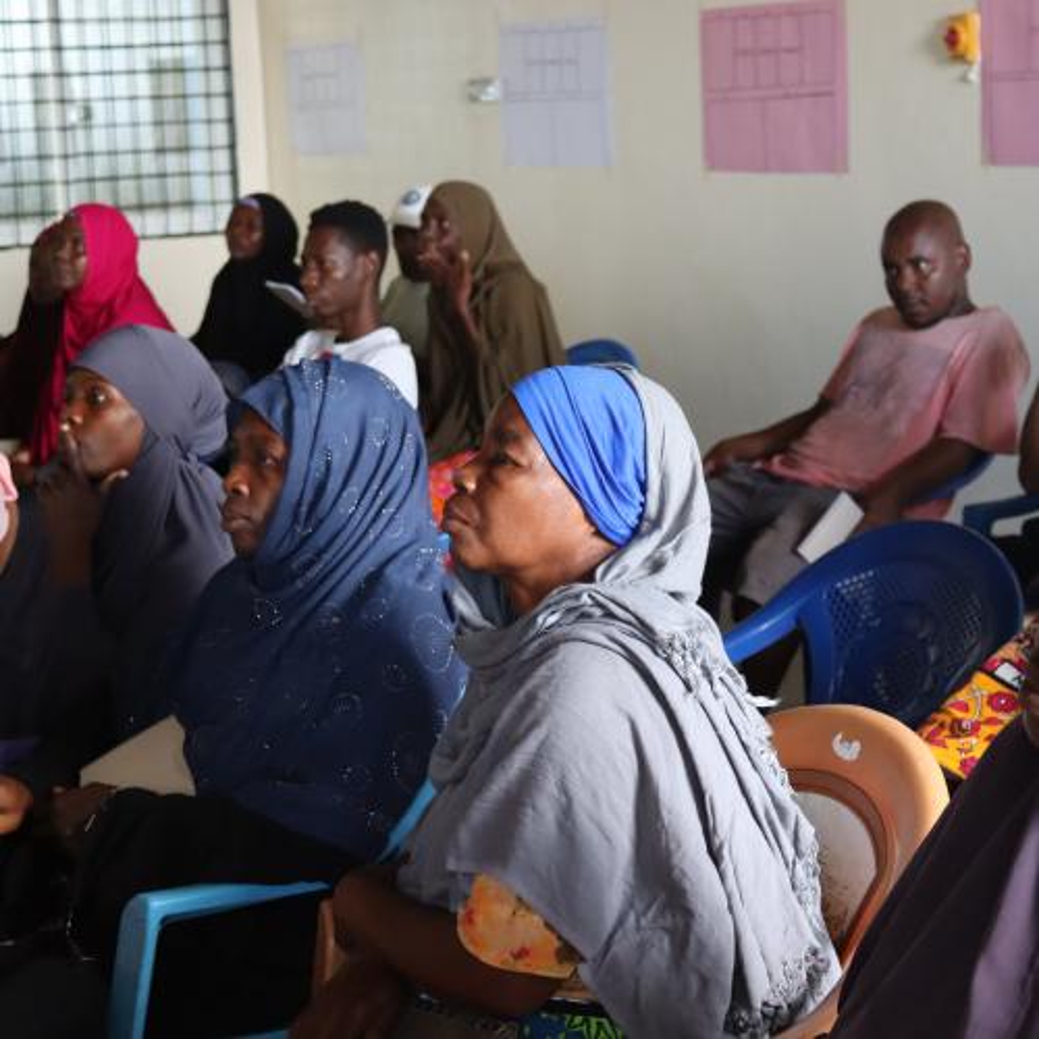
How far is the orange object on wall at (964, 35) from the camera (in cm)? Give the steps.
Edges: (968, 10), (968, 66)
Physical span ≈ 13.3 cm
Span in the image = 66 - 10 = 56 px
Focal length ≈ 1780 px
Depth = focal length × physical span / span in the image = 1780 × 13.3 / 56 = 422.8 cm
